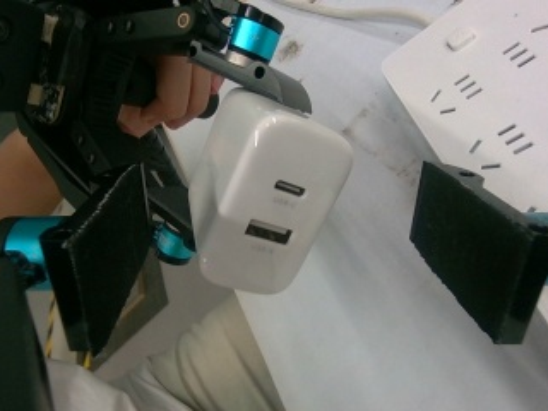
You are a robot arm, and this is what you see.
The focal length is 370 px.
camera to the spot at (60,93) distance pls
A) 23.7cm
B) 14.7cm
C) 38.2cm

B

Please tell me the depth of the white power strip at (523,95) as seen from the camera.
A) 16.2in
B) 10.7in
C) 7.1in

C

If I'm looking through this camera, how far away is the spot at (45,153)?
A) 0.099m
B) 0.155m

B

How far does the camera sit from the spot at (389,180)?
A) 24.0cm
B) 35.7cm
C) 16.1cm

A

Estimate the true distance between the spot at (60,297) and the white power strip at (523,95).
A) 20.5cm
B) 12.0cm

A

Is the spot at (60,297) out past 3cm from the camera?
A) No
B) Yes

B

